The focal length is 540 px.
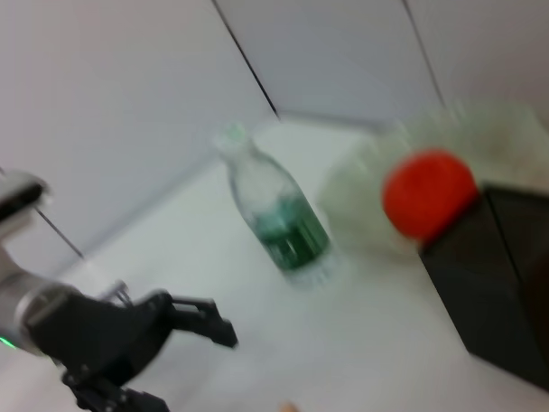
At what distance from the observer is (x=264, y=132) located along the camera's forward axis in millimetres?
952

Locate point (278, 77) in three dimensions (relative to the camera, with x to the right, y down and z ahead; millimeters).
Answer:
(6, -204, 871)

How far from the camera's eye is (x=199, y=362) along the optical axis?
0.539 metres

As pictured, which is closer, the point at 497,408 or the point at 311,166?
the point at 497,408

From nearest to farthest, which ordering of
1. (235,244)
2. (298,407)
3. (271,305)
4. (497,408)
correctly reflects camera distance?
1. (497,408)
2. (298,407)
3. (271,305)
4. (235,244)

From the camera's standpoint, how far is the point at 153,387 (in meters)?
0.543

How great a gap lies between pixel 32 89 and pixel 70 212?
190 millimetres

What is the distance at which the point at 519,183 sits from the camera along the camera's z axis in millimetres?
505

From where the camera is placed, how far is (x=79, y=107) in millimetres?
809

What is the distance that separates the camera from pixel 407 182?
0.503 metres

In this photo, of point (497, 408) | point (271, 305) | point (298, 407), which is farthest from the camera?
point (271, 305)

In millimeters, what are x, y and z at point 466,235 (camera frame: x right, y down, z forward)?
(120, 18, 341)

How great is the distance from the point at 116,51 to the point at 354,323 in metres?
0.557

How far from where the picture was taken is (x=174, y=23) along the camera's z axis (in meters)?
0.842

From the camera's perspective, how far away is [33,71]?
766 millimetres

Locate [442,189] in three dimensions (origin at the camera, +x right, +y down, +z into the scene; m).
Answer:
(0.149, -0.015, 0.485)

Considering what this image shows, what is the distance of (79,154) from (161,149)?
12.6 cm

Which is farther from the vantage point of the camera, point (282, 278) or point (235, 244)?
point (235, 244)

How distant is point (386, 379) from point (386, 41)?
0.373 metres

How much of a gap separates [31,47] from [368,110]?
46.6 cm

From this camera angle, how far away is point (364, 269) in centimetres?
52.9

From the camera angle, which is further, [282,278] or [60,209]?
[60,209]

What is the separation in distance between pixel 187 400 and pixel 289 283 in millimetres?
150
